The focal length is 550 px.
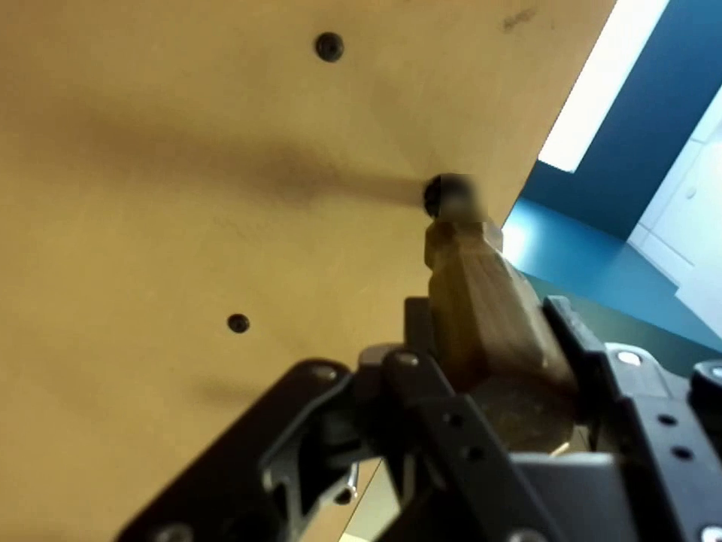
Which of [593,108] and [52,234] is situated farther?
[593,108]

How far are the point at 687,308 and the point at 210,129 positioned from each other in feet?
7.188

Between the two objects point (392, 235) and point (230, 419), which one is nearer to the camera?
point (392, 235)

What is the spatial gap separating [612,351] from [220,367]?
10.45 inches

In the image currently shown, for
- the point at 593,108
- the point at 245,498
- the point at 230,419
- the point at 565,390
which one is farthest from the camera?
the point at 593,108

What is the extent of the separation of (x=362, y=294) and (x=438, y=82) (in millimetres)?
125

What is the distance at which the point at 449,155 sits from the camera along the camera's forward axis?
294 mm

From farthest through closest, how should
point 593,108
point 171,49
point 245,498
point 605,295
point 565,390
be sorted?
point 593,108 → point 605,295 → point 171,49 → point 565,390 → point 245,498

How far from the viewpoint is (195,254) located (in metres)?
0.316

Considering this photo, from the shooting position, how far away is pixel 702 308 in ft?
6.747

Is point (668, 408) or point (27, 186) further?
point (27, 186)

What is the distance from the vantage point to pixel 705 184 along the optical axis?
94.28 inches

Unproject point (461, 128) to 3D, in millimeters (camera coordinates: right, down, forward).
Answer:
(53, -75, 289)

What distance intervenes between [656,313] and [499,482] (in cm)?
196.8

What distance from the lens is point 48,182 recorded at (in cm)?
30.3

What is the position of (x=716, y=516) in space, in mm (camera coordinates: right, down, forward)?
(47, 32, 71)

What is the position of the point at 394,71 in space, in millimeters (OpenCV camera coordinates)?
(17, -101, 280)

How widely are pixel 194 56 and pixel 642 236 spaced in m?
2.786

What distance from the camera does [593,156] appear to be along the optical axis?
274.2 centimetres

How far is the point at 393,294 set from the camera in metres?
0.326

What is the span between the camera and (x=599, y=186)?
2.789m

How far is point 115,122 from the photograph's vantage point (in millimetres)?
291

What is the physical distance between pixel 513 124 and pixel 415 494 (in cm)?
23.3
